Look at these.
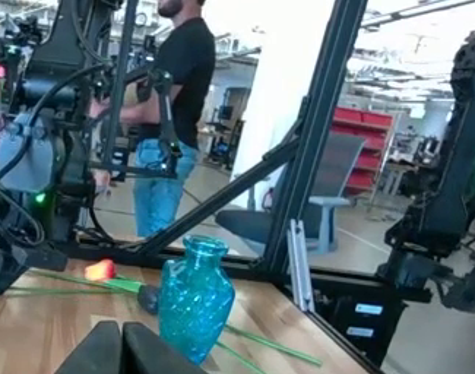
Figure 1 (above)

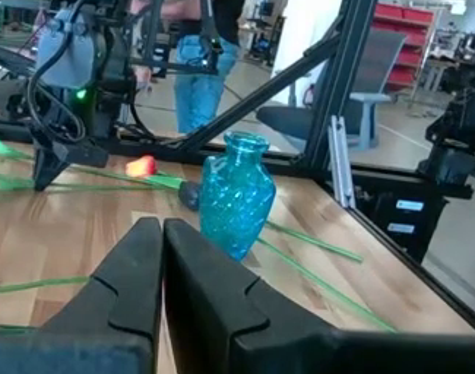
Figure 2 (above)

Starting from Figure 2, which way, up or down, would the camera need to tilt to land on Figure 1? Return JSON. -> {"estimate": "up"}
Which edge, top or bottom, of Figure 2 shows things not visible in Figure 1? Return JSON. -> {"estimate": "bottom"}
